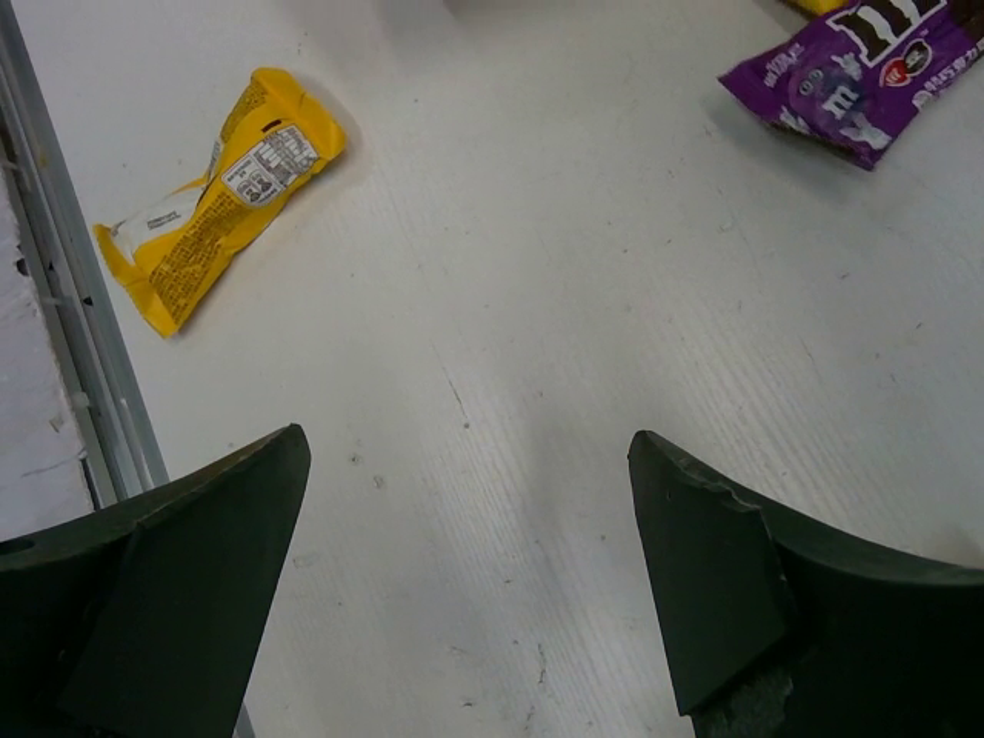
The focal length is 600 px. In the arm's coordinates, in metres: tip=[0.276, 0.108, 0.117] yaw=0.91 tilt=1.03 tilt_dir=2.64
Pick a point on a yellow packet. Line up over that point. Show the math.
Yellow packet: pixel (169, 252)
Spot straight below the gripper: (541, 447)
Offset right in the picture ≈ -0.173 m
Offset up in the picture ≈ 0.090 m
Picture right, in the arm's axes = (cos(yaw), sin(yaw)) = (cos(0.91), sin(0.91)) = (0.614, 0.790)
Picture up, in the arm's axes = (-sin(yaw), cos(yaw)) = (-0.790, 0.614)
Move = offset right · picture right + offset up · picture up = -0.173 · (0.614, 0.790) + 0.090 · (-0.790, 0.614) = (-0.177, -0.081) m
Target = tip + move = (0.276, 0.108) + (-0.177, -0.081) = (0.099, 0.027) m
Distance to move = √((-0.177)² + (-0.081)²) = 0.195 m
Lined up already (within 0.02 m)? 0.195 ≥ 0.02, so no
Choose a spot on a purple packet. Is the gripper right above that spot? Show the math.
Purple packet: pixel (846, 85)
Spot straight below the gripper: (541, 447)
Offset right in the picture ≈ 0.113 m
Offset up in the picture ≈ 0.123 m
Picture right, in the arm's axes = (cos(yaw), sin(yaw)) = (cos(0.91), sin(0.91)) = (0.614, 0.790)
Picture up, in the arm's axes = (-sin(yaw), cos(yaw)) = (-0.790, 0.614)
Move = offset right · picture right + offset up · picture up = 0.113 · (0.614, 0.790) + 0.123 · (-0.790, 0.614) = (-0.028, 0.165) m
Target = tip + move = (0.276, 0.108) + (-0.028, 0.165) = (0.248, 0.273) m
Distance to move = √((-0.028)² + 0.165²) = 0.167 m
Lined up (within 0.02 m)? 0.167 ≥ 0.02, so no
